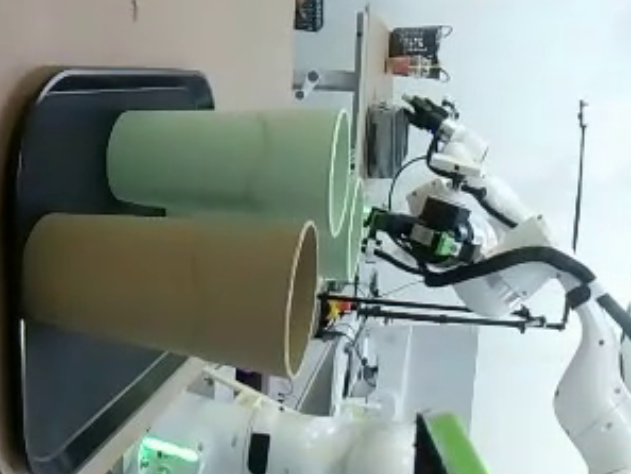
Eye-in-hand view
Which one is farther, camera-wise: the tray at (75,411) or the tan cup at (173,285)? tray
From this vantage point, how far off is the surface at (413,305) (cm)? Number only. 273.6
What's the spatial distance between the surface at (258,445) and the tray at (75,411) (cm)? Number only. 52.6
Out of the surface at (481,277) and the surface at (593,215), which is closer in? surface at (481,277)
